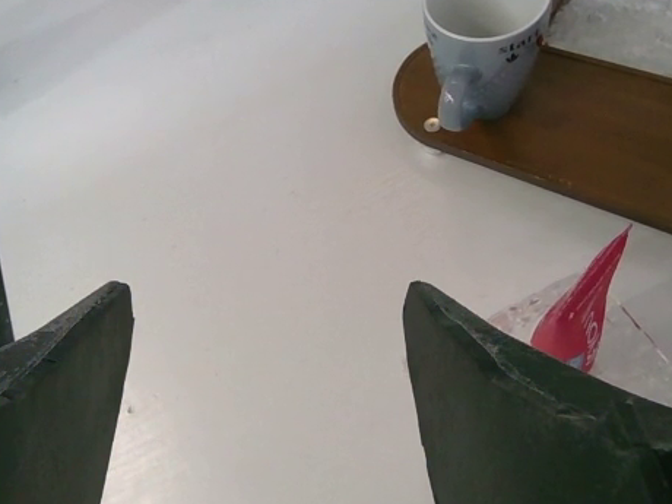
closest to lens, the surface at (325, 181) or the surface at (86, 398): the surface at (86, 398)
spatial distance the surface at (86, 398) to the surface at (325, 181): 13.9 inches
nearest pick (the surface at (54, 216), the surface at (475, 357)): the surface at (475, 357)
